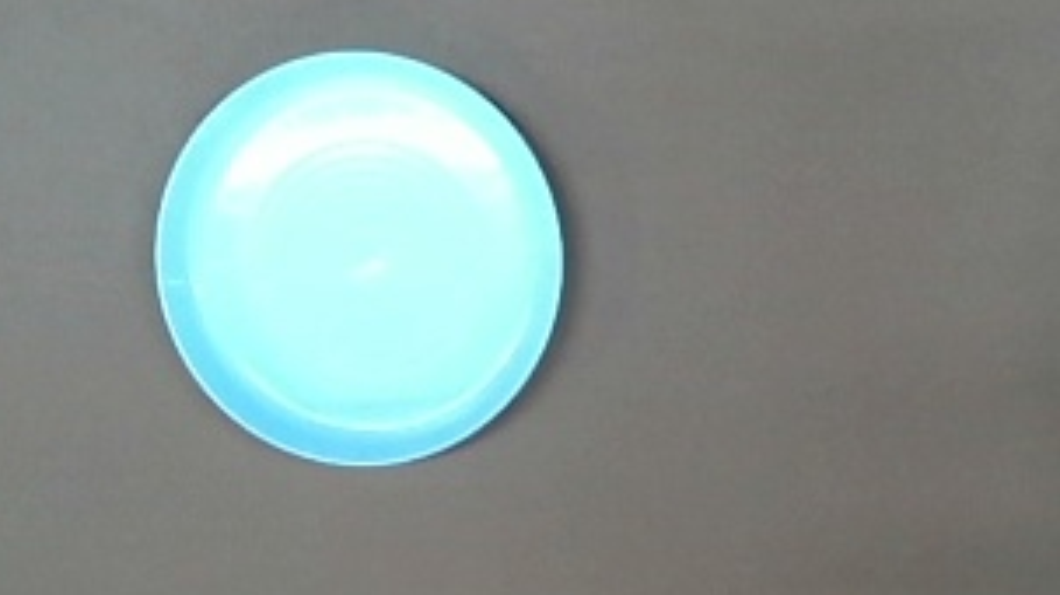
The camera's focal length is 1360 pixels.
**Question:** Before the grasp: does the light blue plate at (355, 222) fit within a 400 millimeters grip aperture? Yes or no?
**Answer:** yes

